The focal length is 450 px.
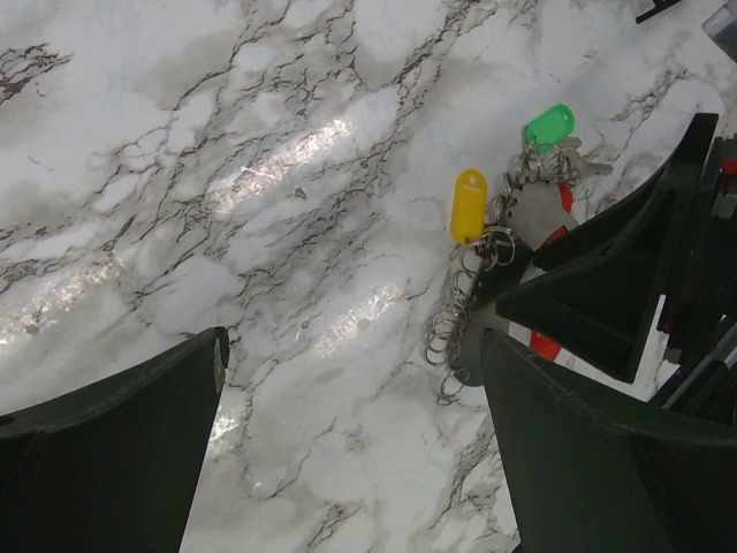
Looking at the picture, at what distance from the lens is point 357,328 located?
0.256m

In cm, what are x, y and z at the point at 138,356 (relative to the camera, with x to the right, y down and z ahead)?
(-11.0, 3.5, 21.1)

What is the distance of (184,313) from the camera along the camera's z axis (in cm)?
21.9

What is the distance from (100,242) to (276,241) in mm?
81

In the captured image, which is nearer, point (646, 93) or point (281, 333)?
point (281, 333)

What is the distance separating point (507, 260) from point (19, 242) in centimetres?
26.0

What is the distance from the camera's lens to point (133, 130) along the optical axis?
0.208 meters

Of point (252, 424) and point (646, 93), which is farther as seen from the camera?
point (646, 93)

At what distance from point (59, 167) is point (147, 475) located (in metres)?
0.162

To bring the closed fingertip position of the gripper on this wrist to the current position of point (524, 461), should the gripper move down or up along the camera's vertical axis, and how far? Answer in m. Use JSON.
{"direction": "down", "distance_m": 0.025}

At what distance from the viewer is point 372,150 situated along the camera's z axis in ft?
0.842

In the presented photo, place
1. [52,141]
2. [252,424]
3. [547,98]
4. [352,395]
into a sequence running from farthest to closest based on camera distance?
[547,98] → [352,395] → [252,424] → [52,141]

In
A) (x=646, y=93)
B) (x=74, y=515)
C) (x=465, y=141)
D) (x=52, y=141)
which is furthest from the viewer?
(x=646, y=93)

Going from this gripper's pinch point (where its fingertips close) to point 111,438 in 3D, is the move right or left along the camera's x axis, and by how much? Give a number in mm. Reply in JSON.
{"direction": "left", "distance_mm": 43}

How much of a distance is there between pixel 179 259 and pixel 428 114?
16.5cm

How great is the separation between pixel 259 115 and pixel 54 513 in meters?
0.202

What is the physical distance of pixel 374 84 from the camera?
0.257 meters

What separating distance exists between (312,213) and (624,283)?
0.157 metres

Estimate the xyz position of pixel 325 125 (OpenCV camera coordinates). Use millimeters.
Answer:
(-25, -86, 245)

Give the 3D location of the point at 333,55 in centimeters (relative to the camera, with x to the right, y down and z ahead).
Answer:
(-2.1, -12.4, 24.6)

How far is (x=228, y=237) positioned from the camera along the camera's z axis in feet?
0.744

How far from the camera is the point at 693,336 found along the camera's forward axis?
0.200 meters

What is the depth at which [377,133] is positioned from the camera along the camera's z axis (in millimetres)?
258

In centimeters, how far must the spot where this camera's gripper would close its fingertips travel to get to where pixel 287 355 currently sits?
10.1

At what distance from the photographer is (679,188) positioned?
0.538 feet

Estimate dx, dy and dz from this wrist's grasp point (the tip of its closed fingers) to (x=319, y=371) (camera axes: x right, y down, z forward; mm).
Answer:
(-22, 30, 98)

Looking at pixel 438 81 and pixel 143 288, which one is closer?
pixel 143 288
